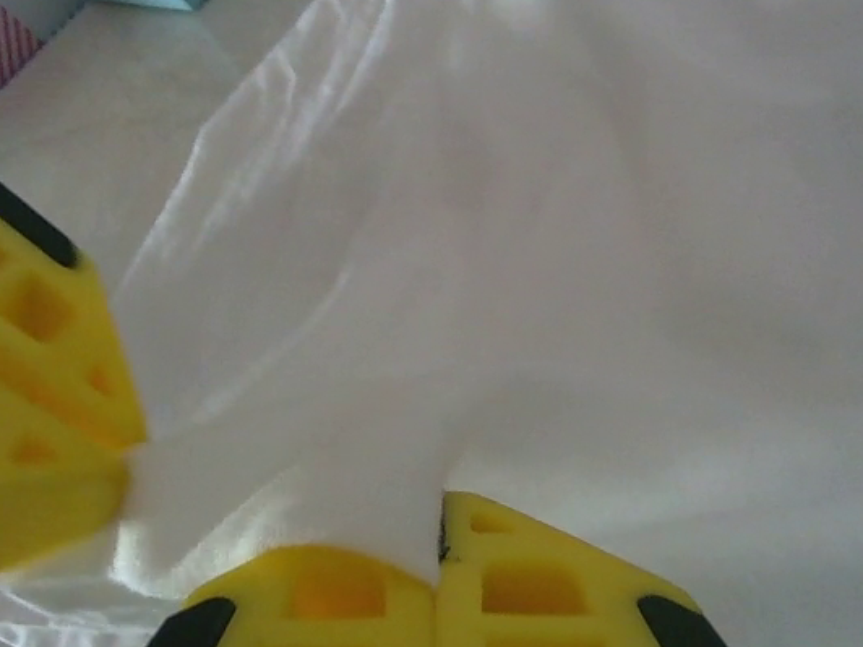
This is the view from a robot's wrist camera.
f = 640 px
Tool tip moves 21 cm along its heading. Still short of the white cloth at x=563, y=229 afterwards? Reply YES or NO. NO.
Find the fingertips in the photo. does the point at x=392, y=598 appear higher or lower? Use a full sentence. In the photo, the point at x=392, y=598 appears lower than the fingertips.
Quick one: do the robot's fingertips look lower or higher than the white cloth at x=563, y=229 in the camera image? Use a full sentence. The robot's fingertips are lower in the camera image.
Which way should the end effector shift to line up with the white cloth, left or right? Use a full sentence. In this image, the white cloth sits on the gripper's right.
